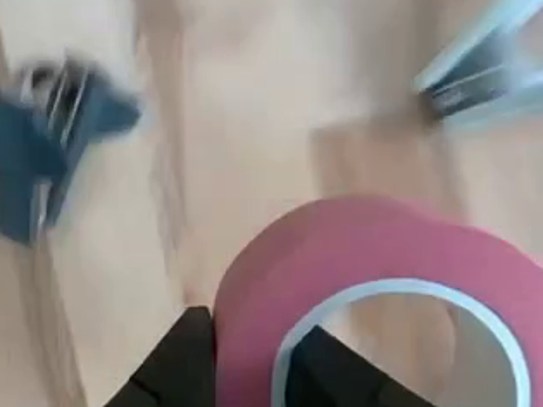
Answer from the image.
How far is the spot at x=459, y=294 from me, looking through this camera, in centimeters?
9.1
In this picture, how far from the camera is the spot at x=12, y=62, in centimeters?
17.2
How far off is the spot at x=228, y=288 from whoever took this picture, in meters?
0.099
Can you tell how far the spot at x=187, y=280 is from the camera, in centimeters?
17.6
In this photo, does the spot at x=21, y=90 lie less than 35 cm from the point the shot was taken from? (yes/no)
yes
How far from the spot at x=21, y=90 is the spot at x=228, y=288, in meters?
0.115
